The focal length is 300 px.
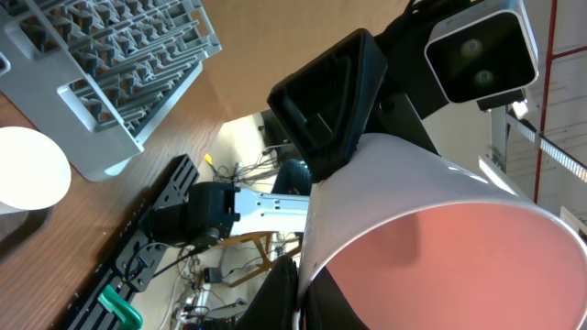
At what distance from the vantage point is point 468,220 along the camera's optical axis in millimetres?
121

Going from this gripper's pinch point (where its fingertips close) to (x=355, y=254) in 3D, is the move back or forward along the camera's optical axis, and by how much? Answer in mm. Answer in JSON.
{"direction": "forward", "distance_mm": 42}

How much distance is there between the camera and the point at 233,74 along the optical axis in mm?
899

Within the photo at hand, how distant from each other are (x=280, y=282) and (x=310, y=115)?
105mm

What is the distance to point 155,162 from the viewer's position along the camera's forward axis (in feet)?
1.852

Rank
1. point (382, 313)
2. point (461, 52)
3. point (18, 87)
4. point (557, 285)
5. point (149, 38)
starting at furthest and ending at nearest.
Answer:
point (149, 38), point (18, 87), point (461, 52), point (382, 313), point (557, 285)

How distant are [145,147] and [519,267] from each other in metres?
0.572

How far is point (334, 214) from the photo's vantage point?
0.279 feet

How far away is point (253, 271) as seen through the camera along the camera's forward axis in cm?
244.5

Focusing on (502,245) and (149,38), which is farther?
(149,38)

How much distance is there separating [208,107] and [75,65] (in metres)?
0.530

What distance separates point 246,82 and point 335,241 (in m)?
0.895

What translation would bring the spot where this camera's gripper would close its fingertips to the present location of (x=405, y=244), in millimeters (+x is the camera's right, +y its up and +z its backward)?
(52, -3, -42)

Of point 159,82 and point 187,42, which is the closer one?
point 159,82

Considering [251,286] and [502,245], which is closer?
[502,245]

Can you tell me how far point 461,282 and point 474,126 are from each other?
12.504 feet

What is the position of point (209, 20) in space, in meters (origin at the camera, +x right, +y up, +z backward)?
(-0.238, 0.401, -0.820)

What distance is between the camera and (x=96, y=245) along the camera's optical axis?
0.403 m

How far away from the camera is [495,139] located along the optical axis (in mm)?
3283

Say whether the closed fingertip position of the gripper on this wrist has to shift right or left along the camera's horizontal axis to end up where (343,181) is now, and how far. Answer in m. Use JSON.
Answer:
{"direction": "right", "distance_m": 0.017}

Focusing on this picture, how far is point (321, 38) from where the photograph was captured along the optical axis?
0.823 metres

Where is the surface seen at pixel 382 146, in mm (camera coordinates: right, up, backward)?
(35, 8, -119)

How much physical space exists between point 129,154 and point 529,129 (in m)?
3.754

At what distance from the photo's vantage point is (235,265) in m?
2.401

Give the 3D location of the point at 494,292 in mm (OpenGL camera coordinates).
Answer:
(75, -48, -111)

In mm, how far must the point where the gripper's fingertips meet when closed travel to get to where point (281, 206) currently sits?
382

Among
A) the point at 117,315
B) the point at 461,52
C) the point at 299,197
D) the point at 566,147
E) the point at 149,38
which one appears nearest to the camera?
the point at 461,52
